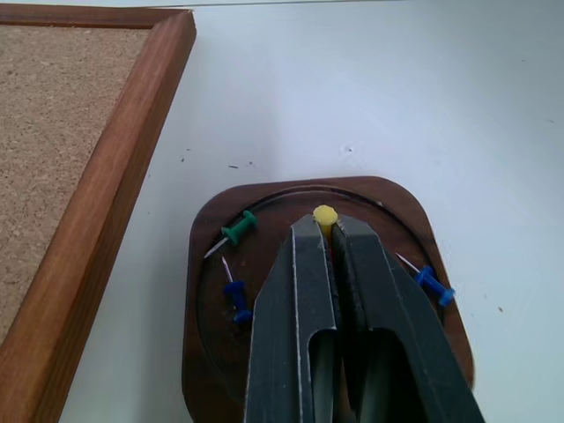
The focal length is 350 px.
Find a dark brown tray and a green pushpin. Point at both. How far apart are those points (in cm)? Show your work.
Dark brown tray: pixel (207, 353), depth ≈ 11.0 cm
Green pushpin: pixel (239, 231), depth ≈ 12.9 cm
Gap across the image ≈ 3.9 cm
Depth gap = 12.9 - 11.0 = 1.9 cm
Total distance = sqrt(gap across the image^2 + depth gap^2) = sqrt(3.9^2 + 1.9^2) = 4.3 cm
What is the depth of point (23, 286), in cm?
12.0
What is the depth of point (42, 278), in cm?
11.7
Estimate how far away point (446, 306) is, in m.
0.118
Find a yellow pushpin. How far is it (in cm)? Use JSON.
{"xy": [325, 214], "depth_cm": 9.6}
